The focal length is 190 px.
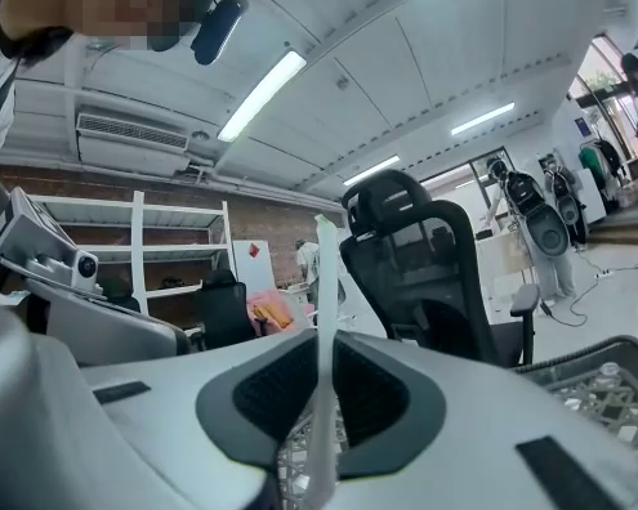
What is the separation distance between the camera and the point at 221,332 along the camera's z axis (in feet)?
5.289

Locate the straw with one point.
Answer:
(325, 290)

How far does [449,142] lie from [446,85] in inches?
66.80

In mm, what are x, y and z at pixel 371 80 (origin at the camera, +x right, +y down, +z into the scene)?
(582, -1959, 1615)

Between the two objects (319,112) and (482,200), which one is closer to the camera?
(319,112)

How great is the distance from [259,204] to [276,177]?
0.584 m

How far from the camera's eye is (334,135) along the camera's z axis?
99.44 inches

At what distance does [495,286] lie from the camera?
5.225ft

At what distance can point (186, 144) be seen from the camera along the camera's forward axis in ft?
5.616

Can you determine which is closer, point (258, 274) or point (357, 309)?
point (258, 274)

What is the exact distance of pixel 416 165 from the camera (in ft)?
12.729

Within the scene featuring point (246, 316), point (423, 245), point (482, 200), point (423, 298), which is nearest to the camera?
point (423, 245)

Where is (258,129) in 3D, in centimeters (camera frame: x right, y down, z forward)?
(-78.7, -156.2, 208.2)

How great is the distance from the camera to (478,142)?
294.6 centimetres

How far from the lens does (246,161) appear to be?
8.666 feet

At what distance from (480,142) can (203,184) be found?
5321 mm

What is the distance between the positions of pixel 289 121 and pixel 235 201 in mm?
1523

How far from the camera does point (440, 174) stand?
3.617 metres
